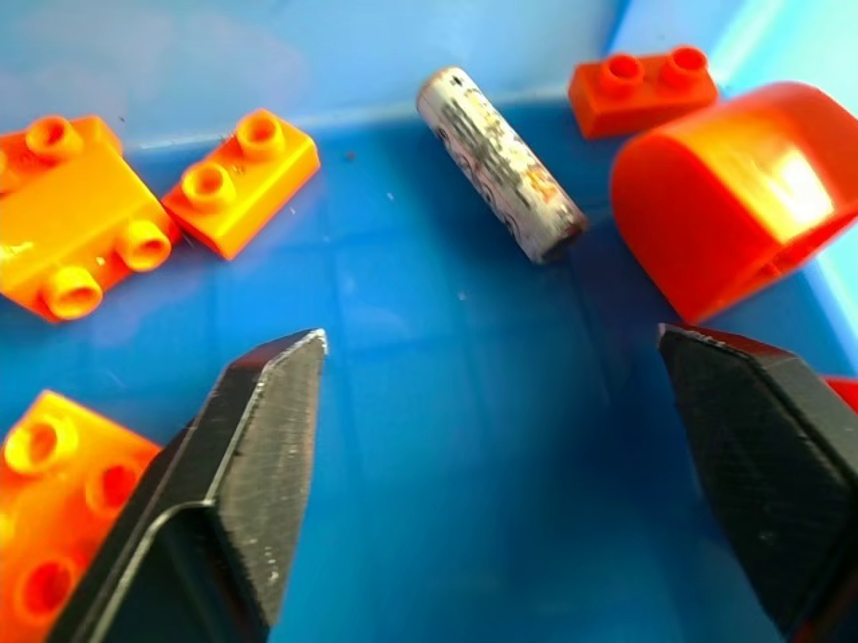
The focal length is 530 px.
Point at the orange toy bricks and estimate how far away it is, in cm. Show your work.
Location: (244, 181)
Opposite edges: (191, 233), (294, 127)
Span in pixels = √((294 − 191)² + (233 − 127)²) = 148 px
Real span ≈ 3.2 cm
Depth = focal length × real span ÷ span in pixels = 530 × 3.2 ÷ 148 = 11.5 cm
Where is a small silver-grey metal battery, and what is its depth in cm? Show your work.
Location: (502, 184)
Opposite edges: (472, 183), (523, 142)
Span in pixels = √((523 − 472)² + (183 − 142)²) = 65 px
Real span ≈ 1.4 cm
Depth = focal length × real span ÷ span in pixels = 530 × 1.4 ÷ 65 = 11.4 cm
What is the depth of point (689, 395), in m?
0.087
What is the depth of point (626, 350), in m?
0.109
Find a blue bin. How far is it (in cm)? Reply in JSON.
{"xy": [401, 350], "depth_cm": 10.9}
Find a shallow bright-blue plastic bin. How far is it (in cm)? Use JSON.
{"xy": [441, 401], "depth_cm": 10.5}
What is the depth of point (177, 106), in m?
0.117
